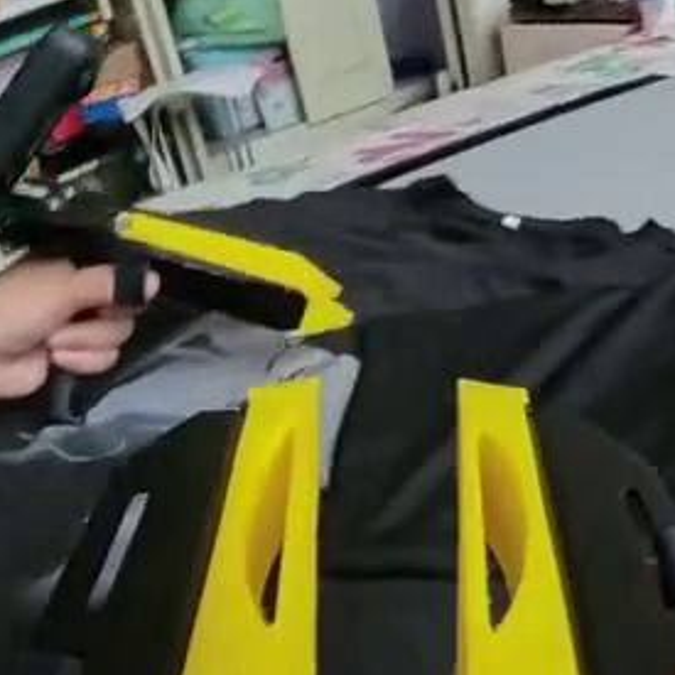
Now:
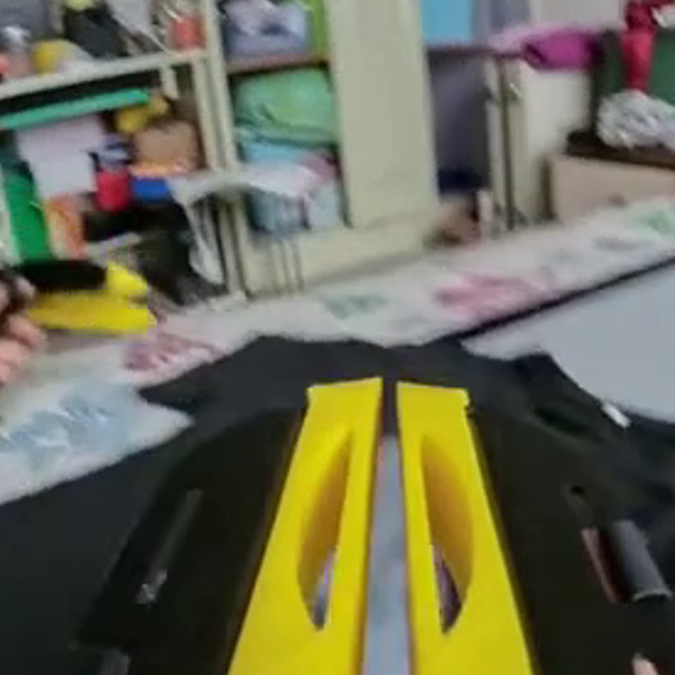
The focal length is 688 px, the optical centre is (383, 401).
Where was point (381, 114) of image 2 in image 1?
[325, 6]
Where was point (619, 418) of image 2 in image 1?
[513, 224]
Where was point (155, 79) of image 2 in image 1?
[91, 4]
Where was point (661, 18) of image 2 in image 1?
out of view
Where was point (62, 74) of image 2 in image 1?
out of view
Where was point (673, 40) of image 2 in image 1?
out of view
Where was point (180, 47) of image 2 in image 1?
out of view
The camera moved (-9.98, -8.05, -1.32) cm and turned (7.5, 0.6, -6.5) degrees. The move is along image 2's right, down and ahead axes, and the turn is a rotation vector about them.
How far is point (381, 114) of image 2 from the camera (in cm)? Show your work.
Same point in image 1: (325, 6)
Lens distortion: too large to triangulate
Depth by eye ~ 315.1 cm
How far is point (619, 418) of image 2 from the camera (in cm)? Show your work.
Same point in image 1: (513, 224)
Lens distortion: too large to triangulate
Depth by eye ~ 63.4 cm
